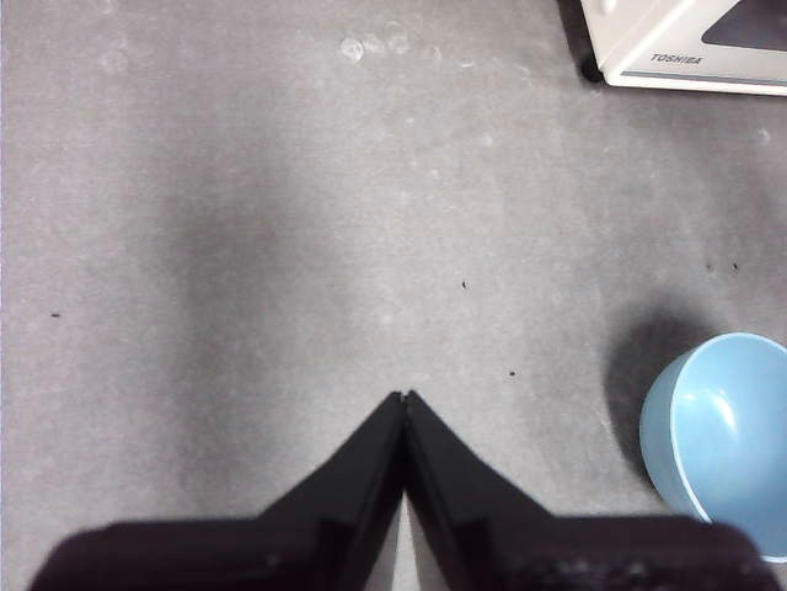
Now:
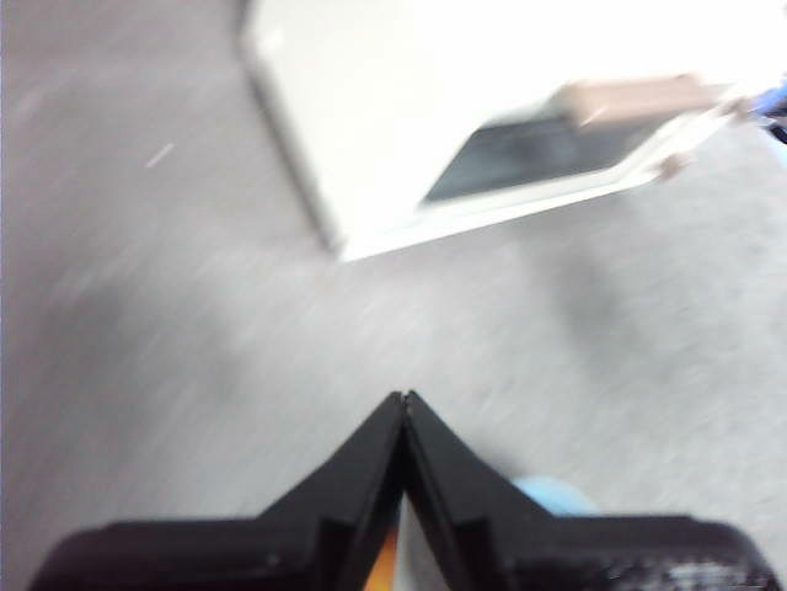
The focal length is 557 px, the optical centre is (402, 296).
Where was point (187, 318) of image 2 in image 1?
[452, 106]
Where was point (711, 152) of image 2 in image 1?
out of view
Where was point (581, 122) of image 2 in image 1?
out of view
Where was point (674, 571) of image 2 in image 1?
on the gripper
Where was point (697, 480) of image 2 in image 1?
out of view
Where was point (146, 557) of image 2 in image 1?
on the gripper
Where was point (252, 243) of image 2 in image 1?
[519, 56]
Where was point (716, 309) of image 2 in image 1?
out of view
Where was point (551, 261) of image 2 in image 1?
out of view
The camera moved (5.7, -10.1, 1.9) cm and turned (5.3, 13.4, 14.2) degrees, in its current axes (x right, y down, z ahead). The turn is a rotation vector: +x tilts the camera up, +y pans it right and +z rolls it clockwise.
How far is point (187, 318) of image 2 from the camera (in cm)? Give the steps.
Match in image 1: (452, 106)
Lens distortion: small
Corrected for the turn = (452, 106) rotated by (-5.3, -13.4, -14.2) degrees = (281, 169)
Shift in y = 169 - 318 = -149 px
Pixels from centre = 169 - 296 = -127 px
Depth = (focal length × move down - pixels from centre × move ahead) / shift = (557 × (-10.1) - (-127) × 1.9) / (-149) = (-5625.7 - (-241.3)) / (-149) = -5384.4 / (-149) = 36.1 cm
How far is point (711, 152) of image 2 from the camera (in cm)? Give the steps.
Match in image 1: out of view, so can't triangulate
Estimated depth ≈ 71.8 cm
